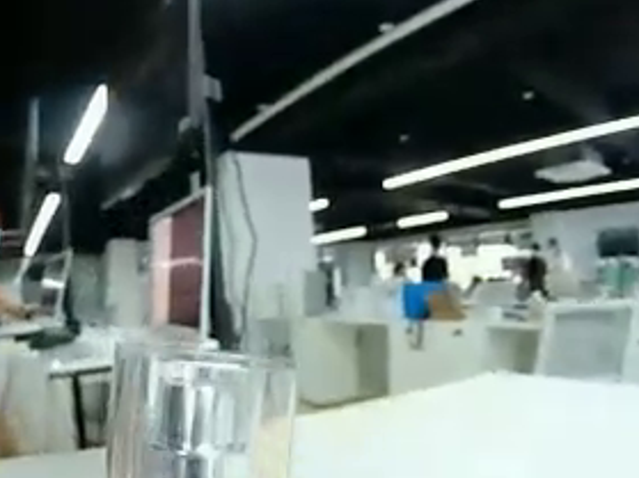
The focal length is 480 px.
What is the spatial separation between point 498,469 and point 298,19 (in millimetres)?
3210

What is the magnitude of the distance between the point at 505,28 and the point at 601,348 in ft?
8.134

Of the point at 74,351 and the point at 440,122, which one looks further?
the point at 440,122

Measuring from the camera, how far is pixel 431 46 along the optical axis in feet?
11.364

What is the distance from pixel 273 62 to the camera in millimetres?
3702

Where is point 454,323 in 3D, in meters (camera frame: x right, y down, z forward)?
(0.801, 0.462, 2.725)

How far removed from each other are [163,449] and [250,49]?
3.729 m

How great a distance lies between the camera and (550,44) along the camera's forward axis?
10.799ft

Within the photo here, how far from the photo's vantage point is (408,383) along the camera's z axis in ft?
9.846

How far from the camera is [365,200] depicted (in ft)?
20.087

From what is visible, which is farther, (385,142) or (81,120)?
(385,142)

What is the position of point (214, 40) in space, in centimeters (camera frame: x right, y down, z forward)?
(-68.2, -146.6, 326.6)

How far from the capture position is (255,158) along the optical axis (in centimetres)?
522.6

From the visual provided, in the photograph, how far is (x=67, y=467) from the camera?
48.6cm

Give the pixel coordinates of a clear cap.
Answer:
(193, 435)

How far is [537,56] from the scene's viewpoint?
347.9 centimetres

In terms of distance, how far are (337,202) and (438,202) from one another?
51.39 inches

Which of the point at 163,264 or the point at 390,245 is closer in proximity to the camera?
the point at 163,264
